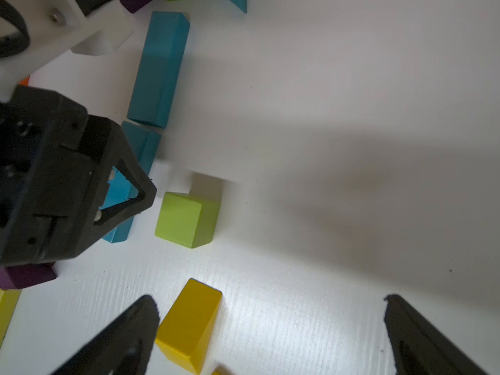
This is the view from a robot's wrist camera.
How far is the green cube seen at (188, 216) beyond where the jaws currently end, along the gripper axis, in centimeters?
7.2
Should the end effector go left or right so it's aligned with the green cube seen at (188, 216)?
left
